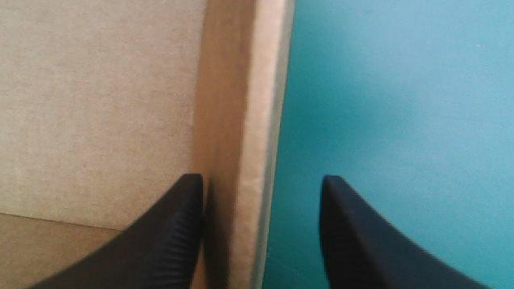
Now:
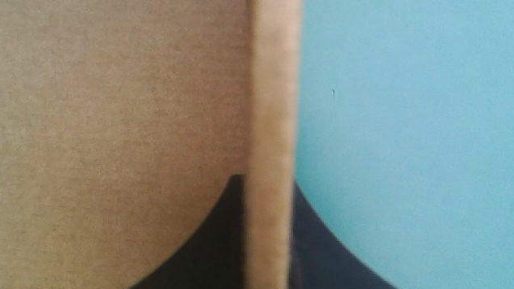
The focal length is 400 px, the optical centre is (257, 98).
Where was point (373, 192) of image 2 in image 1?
[484, 66]
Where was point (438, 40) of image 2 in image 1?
out of view
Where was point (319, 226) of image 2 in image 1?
on the gripper
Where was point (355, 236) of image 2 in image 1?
[438, 147]
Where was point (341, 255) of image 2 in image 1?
on the gripper
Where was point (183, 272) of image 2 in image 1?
on the gripper
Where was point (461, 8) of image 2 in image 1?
out of view
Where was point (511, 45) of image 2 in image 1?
out of view
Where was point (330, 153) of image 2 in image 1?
out of view
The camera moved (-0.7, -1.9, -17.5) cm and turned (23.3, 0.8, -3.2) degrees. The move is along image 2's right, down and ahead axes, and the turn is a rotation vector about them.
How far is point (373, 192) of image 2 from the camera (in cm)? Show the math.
Same point in image 1: (484, 66)
Lens distortion: small
Corrected for the turn = (484, 66) rotated by (-23.3, -0.8, 3.2) degrees = (487, 247)
Parallax in x = 487 − 373 = 114 px
Pixels from centre = 487 − 257 = 230 px
Depth = (focal length × move right − pixels from centre × move ahead) ÷ parallax = (400 × (-0.7) − 230 × (-17.5)) ÷ 114 = (-280 − (-4025)) ÷ 114 = 3745 ÷ 114 = 32.9 cm
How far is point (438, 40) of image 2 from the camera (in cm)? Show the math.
Same point in image 1: out of view, so can't triangulate
Depth ≈ 35.5 cm
